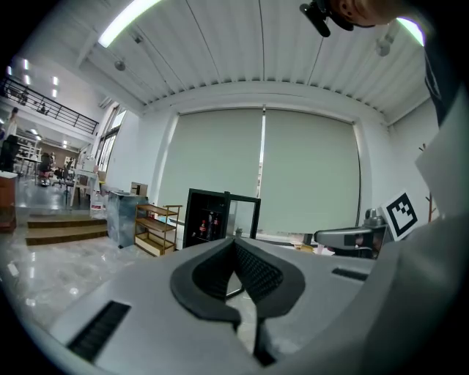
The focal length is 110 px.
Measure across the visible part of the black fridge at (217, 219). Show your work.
Actual size ≈ 66.1 cm
Edges: (185, 217), (257, 222)
Apparent size = √((257 - 185)² + (222 - 217)²) = 72 px
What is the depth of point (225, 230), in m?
0.780
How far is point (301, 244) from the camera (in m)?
1.373
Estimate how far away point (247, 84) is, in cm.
149.6
